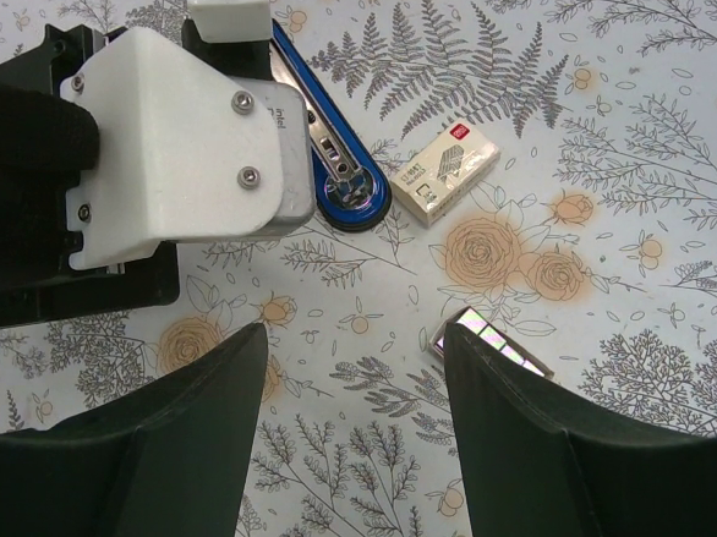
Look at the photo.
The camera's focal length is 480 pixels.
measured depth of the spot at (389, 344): 26 centimetres
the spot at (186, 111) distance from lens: 11 centimetres
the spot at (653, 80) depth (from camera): 27 centimetres
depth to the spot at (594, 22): 29 centimetres
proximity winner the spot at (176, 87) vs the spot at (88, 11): the spot at (176, 87)
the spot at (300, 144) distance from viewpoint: 13 centimetres
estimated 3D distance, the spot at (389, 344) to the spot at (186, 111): 17 centimetres
